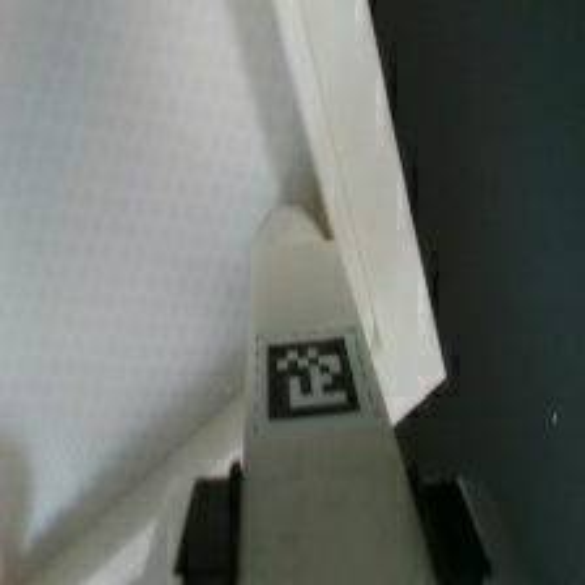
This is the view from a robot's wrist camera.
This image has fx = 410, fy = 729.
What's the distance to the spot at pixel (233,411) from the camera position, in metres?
About 0.183m.

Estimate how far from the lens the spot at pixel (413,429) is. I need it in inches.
About 8.0in.

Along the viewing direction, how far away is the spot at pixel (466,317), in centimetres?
About 19.6cm.

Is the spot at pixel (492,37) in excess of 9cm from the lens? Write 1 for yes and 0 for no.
1

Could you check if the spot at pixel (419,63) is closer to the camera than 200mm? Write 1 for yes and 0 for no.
1

